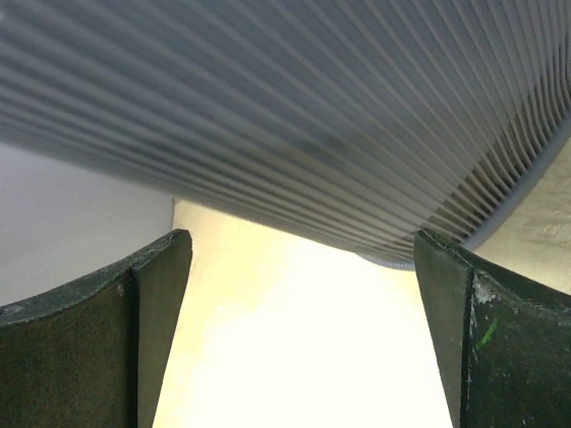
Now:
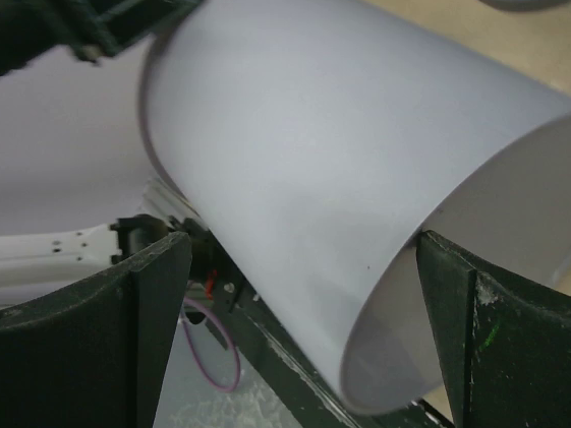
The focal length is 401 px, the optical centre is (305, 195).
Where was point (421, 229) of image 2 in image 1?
moved
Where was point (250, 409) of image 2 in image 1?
out of view
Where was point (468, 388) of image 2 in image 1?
on the gripper
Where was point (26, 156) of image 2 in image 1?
out of view
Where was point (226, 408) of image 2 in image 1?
out of view
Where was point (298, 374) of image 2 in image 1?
out of view
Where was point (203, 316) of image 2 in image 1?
out of view
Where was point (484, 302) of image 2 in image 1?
on the gripper
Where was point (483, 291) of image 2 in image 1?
on the gripper
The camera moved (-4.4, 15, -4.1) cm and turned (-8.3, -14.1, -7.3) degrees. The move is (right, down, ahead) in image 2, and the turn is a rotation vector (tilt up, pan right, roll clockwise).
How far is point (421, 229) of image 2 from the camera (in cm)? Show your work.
In image 1: it moved, so can't triangulate
Depth ≈ 14.0 cm
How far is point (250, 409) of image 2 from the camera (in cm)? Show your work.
In image 1: out of view, so can't triangulate
Depth ≈ 50.1 cm
